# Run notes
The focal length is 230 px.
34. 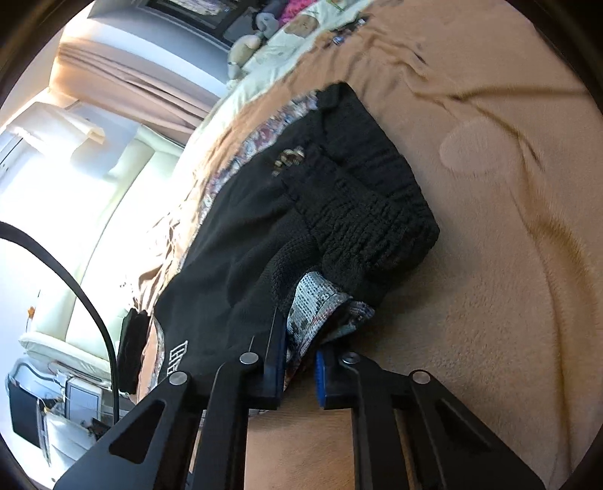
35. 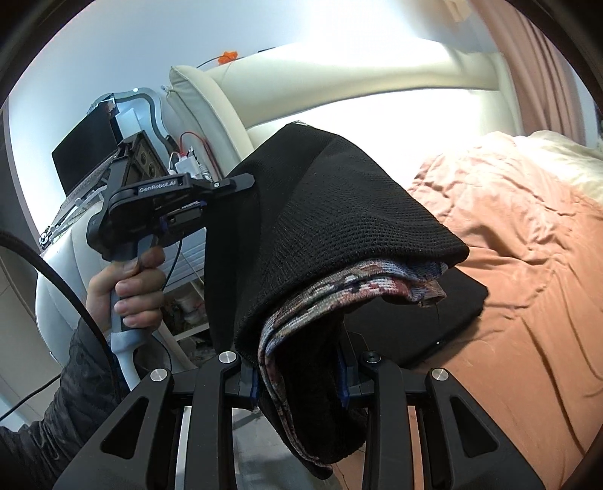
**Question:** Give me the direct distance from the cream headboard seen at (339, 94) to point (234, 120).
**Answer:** 34.1 centimeters

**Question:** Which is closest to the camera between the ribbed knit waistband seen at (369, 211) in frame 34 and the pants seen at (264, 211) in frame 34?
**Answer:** The ribbed knit waistband

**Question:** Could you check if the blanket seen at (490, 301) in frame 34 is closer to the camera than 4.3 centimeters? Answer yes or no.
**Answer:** No

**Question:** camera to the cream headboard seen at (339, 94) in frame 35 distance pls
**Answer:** 60.8 centimeters

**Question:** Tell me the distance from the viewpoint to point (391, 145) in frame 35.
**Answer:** 66.8 centimeters

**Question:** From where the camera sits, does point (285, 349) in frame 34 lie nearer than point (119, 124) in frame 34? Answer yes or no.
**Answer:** Yes

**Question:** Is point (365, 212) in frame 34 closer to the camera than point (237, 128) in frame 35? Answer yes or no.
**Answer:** Yes

